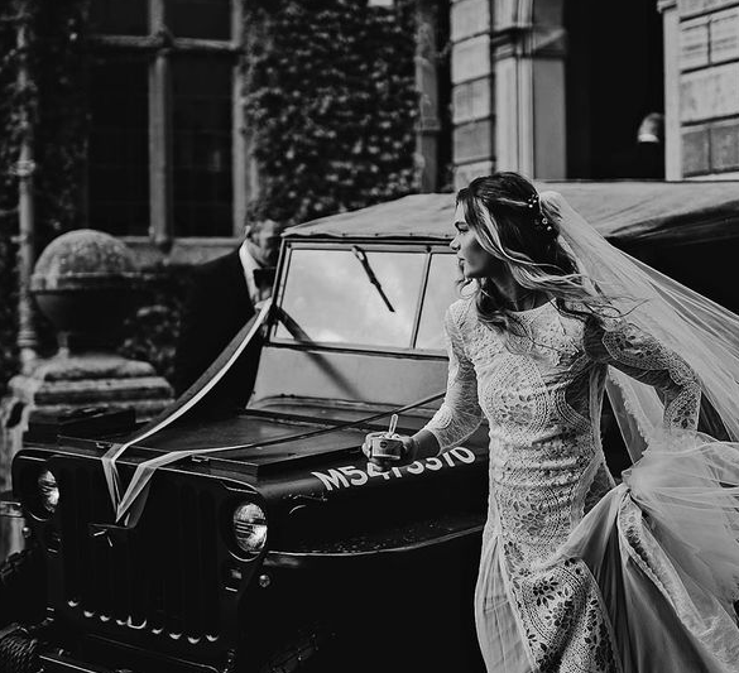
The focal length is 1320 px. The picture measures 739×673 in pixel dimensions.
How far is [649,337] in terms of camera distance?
11.6ft

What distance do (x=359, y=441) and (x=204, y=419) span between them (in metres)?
0.87

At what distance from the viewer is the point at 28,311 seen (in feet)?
37.7

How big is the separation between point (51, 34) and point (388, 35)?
3148 millimetres

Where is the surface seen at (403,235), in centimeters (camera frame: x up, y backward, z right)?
(40, -518, 13)

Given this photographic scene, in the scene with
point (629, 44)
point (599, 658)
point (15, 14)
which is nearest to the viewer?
point (599, 658)

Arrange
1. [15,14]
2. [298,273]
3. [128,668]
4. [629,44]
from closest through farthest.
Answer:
1. [128,668]
2. [298,273]
3. [15,14]
4. [629,44]

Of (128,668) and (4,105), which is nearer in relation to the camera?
(128,668)

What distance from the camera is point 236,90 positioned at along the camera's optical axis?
485 inches

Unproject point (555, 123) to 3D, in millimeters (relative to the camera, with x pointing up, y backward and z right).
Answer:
(1968, -12095, 1712)

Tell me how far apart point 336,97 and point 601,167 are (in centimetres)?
336

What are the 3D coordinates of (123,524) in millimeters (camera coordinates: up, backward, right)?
(-578, -4082, -757)

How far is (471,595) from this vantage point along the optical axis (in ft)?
13.7

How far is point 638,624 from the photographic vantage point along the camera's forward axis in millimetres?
3539

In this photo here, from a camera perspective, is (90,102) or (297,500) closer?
(297,500)

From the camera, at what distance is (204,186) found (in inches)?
487

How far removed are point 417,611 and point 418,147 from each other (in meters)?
9.05

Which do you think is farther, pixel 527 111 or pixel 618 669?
pixel 527 111

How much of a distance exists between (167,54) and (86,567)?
28.3 feet

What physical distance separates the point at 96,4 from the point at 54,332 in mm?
3042

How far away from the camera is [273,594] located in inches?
154

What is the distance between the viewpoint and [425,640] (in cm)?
407

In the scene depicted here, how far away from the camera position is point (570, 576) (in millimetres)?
3533
